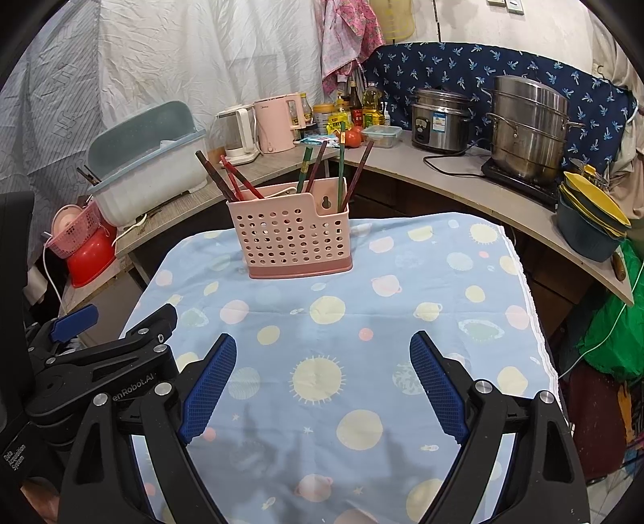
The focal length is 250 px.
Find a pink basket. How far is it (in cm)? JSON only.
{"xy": [289, 235], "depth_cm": 38.4}
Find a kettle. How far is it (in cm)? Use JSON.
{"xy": [276, 124], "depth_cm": 83.1}
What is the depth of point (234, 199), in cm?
35.6
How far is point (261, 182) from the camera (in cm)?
70.3
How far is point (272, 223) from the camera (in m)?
0.373
